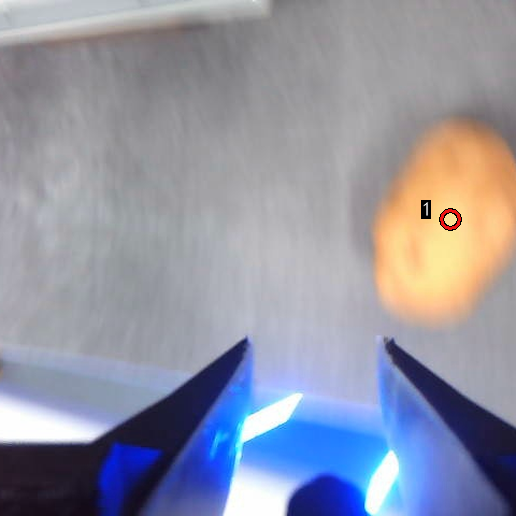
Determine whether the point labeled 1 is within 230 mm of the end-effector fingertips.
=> Yes.
